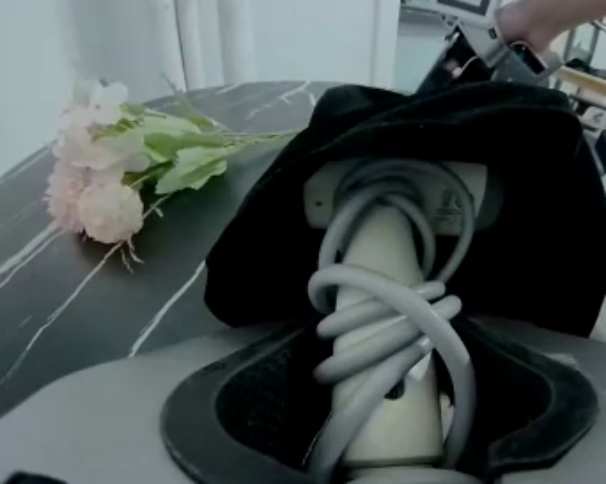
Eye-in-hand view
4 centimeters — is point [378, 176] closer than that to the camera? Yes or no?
No
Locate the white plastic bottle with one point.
Not in this picture
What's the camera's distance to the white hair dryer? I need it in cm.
9.5
